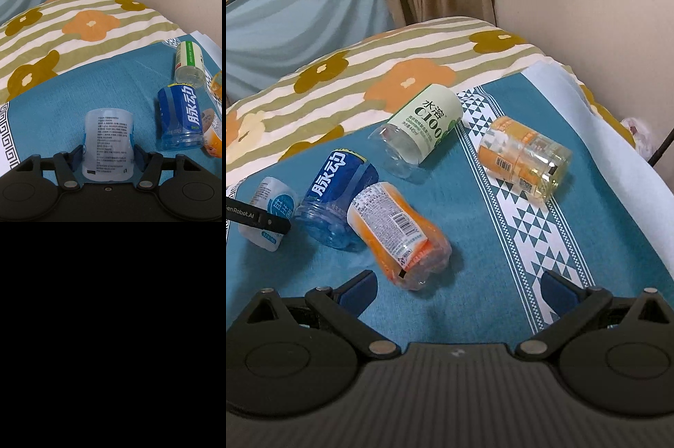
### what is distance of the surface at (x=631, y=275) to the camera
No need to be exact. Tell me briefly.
The depth of the surface at (x=631, y=275) is 20 centimetres.

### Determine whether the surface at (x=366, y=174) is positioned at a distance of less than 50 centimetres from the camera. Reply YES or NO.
YES.

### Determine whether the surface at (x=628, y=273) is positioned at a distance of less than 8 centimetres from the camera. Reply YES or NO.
NO.

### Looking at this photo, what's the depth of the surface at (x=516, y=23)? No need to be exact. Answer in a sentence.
In this image, the depth of the surface at (x=516, y=23) is roughly 89 centimetres.

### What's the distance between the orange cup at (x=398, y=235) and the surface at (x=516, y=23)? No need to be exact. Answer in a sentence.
distance from the orange cup at (x=398, y=235) to the surface at (x=516, y=23) is roughly 122 centimetres

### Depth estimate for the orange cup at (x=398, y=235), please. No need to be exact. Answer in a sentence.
From where the picture was taken, the orange cup at (x=398, y=235) is about 19 centimetres away.

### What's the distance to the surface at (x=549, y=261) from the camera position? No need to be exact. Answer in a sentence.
The photo places the surface at (x=549, y=261) at a depth of 22 centimetres.

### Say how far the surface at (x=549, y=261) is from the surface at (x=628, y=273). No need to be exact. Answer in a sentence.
The surface at (x=628, y=273) lies at a distance from the surface at (x=549, y=261) of about 8 centimetres.

